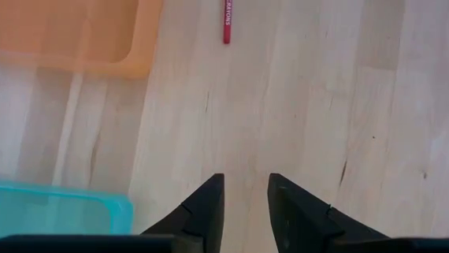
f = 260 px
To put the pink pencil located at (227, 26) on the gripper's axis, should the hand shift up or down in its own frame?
up
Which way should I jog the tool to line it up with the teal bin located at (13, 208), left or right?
left
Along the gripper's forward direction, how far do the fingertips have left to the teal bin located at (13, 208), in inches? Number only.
6.3
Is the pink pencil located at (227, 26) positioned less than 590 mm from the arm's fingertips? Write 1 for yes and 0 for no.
1
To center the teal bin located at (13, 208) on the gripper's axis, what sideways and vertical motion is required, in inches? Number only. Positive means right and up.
-10.3, -4.7
